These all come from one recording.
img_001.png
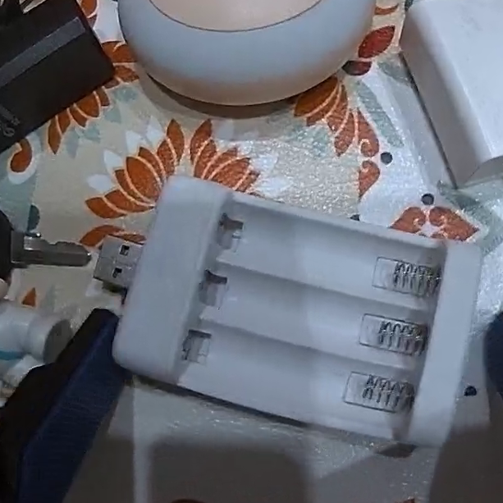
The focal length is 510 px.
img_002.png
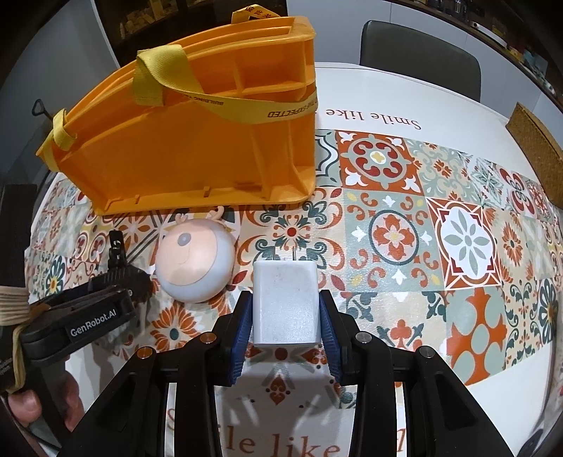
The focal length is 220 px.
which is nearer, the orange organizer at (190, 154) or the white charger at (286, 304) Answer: white charger
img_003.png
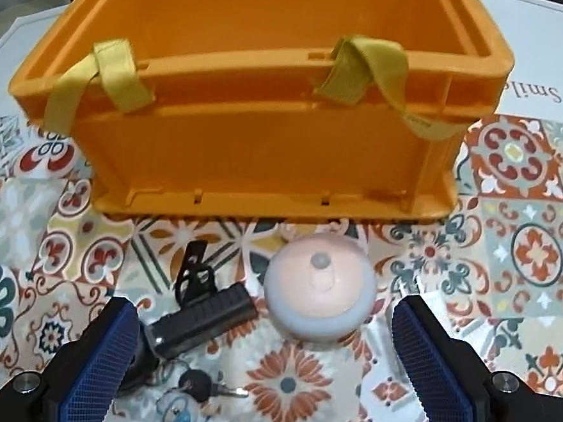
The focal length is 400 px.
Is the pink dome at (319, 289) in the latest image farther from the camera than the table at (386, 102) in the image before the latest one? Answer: nope
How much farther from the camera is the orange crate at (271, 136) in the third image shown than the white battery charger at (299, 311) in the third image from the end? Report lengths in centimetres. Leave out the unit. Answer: 12.3
